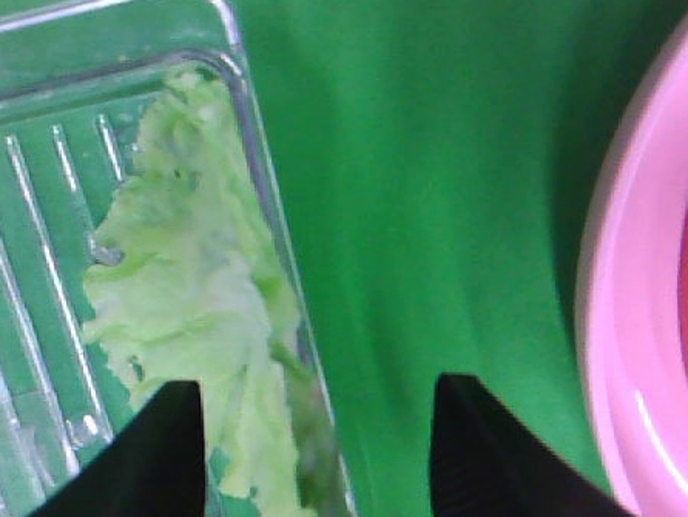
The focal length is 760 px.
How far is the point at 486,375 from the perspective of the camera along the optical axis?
0.197 metres

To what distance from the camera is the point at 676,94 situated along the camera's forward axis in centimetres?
15.4

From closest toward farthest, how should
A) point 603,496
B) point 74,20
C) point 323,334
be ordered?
point 603,496 < point 74,20 < point 323,334

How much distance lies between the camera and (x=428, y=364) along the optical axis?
0.195 m

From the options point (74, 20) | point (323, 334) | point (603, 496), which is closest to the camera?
point (603, 496)

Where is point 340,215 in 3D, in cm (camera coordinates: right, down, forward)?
(-0.1, -1.0, 18.3)

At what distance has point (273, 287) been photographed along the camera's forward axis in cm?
17.9

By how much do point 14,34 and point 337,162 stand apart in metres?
0.078

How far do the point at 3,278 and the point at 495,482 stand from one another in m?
0.138

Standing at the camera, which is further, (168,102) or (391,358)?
(391,358)

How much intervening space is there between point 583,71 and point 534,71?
0.011 metres

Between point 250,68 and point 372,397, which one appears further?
point 372,397

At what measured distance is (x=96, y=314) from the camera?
186mm

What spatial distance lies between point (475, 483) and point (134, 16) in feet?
0.411

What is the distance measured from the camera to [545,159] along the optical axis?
18.2cm

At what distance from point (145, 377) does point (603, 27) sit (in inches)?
5.36

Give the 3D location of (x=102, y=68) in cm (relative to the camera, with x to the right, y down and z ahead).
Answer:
(-5.5, -4.3, 17.0)

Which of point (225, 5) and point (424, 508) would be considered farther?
point (424, 508)

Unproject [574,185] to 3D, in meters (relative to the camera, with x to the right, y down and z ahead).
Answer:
(0.055, -0.017, 0.184)

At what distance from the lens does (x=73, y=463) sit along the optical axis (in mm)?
197

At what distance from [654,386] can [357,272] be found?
7.6cm

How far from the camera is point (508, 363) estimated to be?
19.6 centimetres

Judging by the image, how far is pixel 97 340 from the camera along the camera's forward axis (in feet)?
0.617
